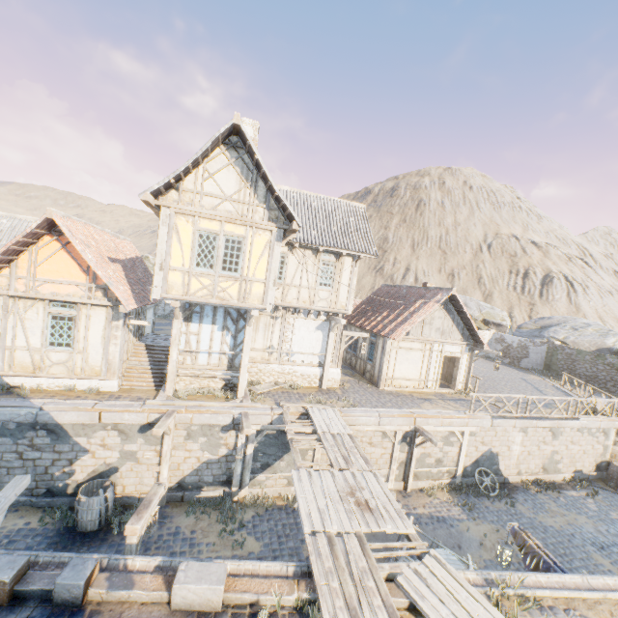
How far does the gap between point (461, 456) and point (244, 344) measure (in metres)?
11.3

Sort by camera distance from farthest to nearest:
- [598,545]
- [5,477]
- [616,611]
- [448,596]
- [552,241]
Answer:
[552,241], [598,545], [5,477], [616,611], [448,596]

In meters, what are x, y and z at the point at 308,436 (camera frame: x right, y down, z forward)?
(-0.02, 4.17, 10.08)

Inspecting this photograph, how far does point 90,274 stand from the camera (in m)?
11.3

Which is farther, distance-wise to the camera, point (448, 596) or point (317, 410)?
point (317, 410)

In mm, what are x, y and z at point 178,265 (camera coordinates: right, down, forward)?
(-4430, -1487, 10461)

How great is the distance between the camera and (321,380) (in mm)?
16047

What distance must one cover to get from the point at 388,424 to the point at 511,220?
86.4m

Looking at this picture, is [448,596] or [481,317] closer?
[448,596]

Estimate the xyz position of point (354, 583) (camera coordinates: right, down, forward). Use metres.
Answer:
(0.77, 4.59, 5.16)

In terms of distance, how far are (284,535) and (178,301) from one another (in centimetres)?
862

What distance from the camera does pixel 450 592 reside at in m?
5.30

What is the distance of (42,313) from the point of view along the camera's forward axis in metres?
11.2

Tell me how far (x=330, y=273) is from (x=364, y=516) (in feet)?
34.5

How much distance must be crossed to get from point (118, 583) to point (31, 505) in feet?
27.0

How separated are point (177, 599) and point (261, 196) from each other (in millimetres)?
10433

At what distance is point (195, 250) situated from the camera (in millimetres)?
10562

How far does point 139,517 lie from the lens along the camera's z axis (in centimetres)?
612

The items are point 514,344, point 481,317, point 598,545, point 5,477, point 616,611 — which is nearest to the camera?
point 616,611

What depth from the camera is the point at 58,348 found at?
37.6ft

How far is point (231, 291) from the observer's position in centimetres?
1102

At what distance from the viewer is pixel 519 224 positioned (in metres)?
78.2

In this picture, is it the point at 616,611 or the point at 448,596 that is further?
the point at 616,611
